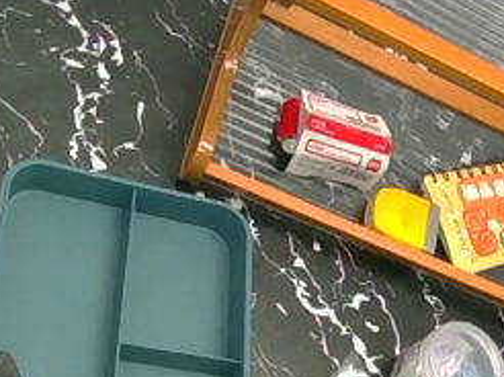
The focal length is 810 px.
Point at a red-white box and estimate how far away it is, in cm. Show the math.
Location: (334, 142)
Opposite edges: (277, 125), (387, 162)
Size in the image = sqrt((387 - 277)^2 + (162 - 125)^2) = 116 px
True size ≈ 8.4 cm
Depth = focal length * true size / size in the image = 810 * 8.4 / 116 = 58.7 cm
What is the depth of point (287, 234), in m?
0.564
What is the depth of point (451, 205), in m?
0.614
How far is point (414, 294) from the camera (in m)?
0.590
